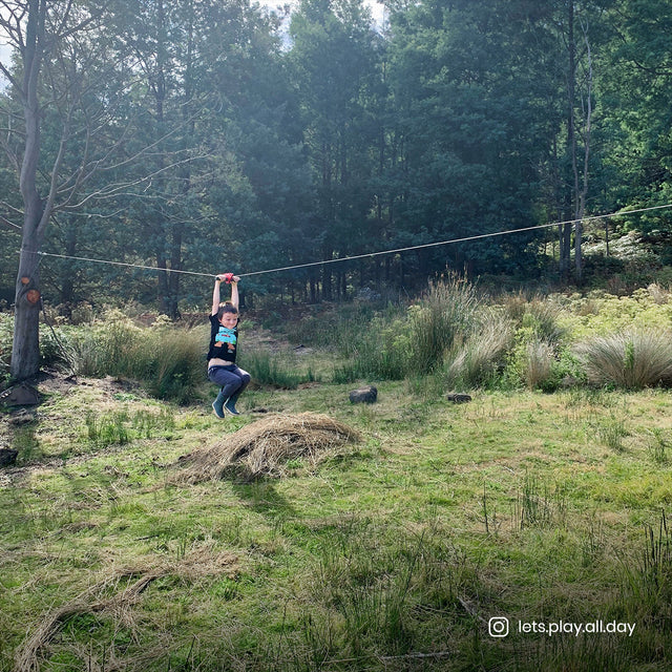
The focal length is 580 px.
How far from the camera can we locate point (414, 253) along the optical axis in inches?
872

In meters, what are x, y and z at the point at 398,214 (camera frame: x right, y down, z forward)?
(2.46, -4.77, 22.67)

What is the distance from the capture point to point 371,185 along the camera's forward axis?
22.3 meters

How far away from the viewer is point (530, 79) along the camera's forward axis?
68.9ft

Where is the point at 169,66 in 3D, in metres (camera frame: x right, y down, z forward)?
(-5.01, -8.11, 17.36)

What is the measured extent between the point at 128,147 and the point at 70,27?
31.1 feet

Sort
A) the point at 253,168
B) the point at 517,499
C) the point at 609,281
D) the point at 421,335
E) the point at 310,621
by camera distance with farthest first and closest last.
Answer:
the point at 253,168, the point at 609,281, the point at 421,335, the point at 517,499, the point at 310,621

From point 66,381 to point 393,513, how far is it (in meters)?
5.97

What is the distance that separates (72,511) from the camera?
3871 millimetres

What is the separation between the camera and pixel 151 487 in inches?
171

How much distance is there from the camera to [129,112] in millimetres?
16547

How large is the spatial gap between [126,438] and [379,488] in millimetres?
2948

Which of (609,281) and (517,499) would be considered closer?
(517,499)

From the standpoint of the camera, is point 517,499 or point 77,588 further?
point 517,499

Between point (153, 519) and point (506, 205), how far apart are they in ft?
62.2

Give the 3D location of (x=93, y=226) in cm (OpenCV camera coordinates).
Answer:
(-711, -322, 1695)

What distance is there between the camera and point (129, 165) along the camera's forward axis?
16641 mm

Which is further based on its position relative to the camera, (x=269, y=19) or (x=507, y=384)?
(x=269, y=19)

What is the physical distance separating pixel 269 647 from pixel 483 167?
20.3 metres

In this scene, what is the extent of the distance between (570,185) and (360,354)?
13.4 meters

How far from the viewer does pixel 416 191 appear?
21.2 meters

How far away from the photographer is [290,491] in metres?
4.19

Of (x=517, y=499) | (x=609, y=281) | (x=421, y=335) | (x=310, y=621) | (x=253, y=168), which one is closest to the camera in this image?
(x=310, y=621)
